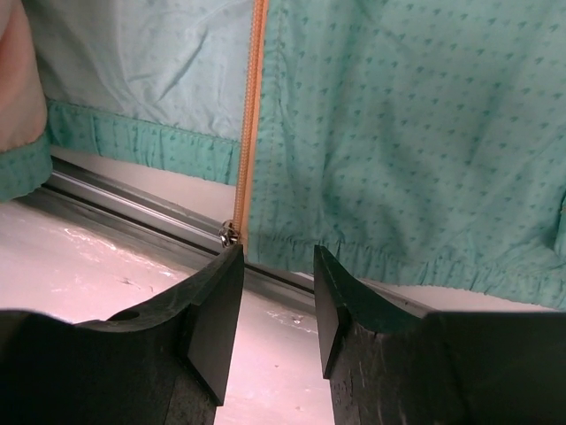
**What's the camera's distance to the point at (160, 77)? In cm, please.**
About 13.8 centimetres

**How do the point at (391, 50) and the point at (355, 187) compare, which is closer to the camera?**
The point at (391, 50)

**From this vantage point, how far off is the point at (205, 113)? In cm, please.**
About 14.5 centimetres

**So is the point at (376, 125) further from the camera than 6 centimetres, would you say?**
Yep

